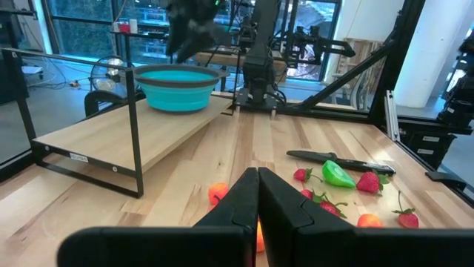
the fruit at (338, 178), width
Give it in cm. 3.3 cm
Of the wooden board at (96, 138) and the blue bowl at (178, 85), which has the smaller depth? the wooden board
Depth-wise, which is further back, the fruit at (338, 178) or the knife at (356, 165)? the knife
